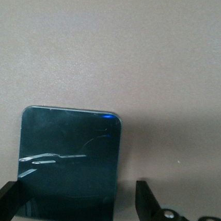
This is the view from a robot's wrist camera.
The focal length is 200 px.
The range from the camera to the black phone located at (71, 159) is 14.2 centimeters.
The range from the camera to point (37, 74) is 15.2 centimeters.
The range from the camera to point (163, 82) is 15.3 centimeters.
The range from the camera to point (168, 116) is 15.4 centimeters.
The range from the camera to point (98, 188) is 14.2 centimeters.
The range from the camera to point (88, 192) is 14.2 centimeters.
